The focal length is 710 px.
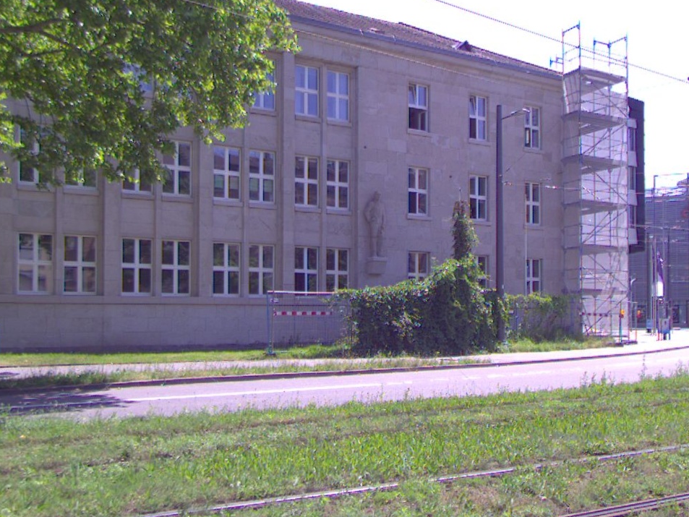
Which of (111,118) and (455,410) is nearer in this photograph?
(455,410)

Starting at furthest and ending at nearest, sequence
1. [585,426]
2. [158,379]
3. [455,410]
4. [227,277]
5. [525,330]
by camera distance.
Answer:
[227,277]
[525,330]
[158,379]
[455,410]
[585,426]

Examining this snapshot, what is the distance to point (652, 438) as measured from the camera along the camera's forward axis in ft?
22.4

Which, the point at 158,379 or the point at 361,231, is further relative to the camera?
the point at 361,231

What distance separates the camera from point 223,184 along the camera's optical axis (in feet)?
89.5

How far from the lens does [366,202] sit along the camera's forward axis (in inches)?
1158

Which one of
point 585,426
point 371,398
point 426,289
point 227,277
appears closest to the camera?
point 585,426

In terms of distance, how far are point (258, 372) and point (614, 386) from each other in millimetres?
7295

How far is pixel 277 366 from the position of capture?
54.8ft

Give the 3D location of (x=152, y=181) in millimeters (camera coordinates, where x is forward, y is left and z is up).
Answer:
(25802, 6825, 2630)

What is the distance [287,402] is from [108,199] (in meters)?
17.6

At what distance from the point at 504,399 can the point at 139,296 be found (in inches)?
696

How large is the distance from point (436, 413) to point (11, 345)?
15.4 m

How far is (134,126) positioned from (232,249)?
16.0m

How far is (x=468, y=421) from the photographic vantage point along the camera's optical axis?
774 cm

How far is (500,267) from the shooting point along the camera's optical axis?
108 ft

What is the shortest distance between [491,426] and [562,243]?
91.5 ft

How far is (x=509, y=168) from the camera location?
33.3 metres

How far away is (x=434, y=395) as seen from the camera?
1078 centimetres

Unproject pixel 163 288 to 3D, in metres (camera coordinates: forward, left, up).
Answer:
(25.41, 6.40, -1.05)

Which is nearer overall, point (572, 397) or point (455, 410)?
point (455, 410)

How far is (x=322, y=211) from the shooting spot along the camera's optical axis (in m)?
29.0

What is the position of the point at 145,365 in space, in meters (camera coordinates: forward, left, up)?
(15.21, 4.25, -2.21)
